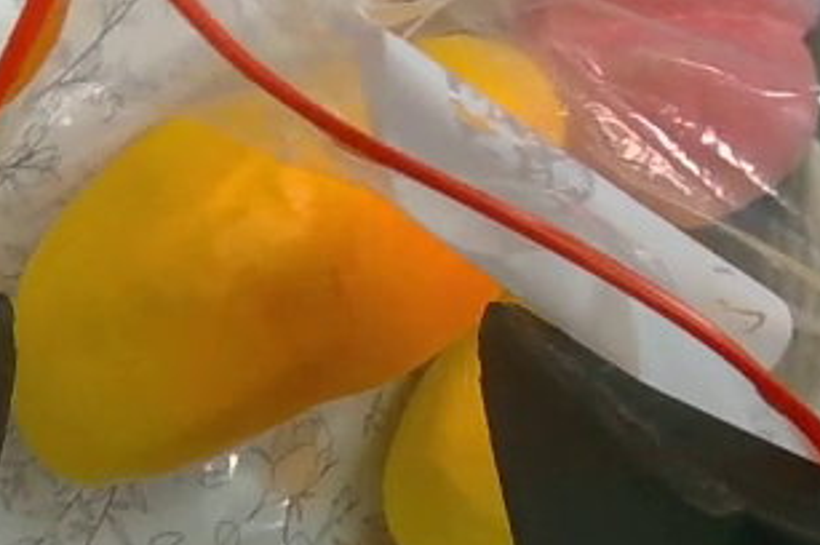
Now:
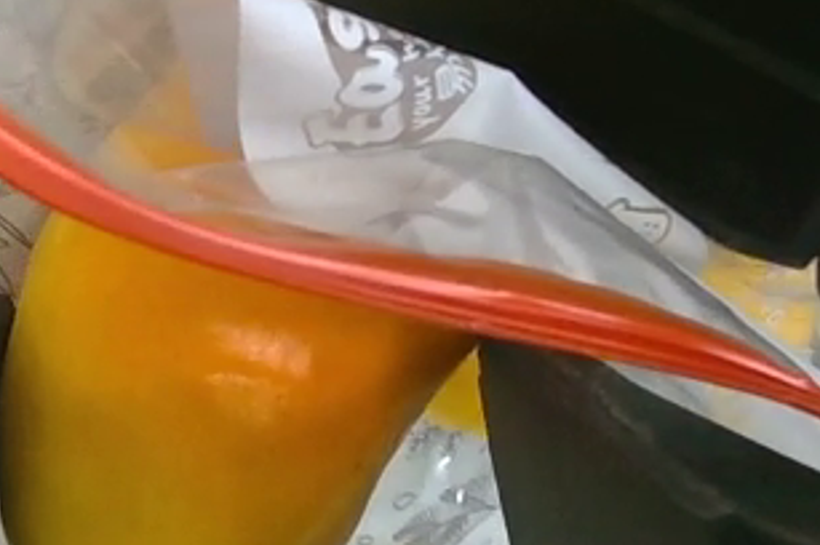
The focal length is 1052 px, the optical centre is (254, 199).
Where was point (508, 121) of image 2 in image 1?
moved
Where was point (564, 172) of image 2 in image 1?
moved
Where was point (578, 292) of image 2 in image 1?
moved
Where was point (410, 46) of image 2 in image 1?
moved
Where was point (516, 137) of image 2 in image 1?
moved
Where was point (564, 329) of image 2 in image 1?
moved
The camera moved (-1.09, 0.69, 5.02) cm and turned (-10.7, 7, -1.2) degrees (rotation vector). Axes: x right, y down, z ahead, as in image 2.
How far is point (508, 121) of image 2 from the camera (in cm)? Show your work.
Same point in image 1: it moved, so can't triangulate
Estimated depth ≈ 10.4 cm
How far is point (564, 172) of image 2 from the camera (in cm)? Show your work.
Same point in image 1: it moved, so can't triangulate
Estimated depth ≈ 10.7 cm
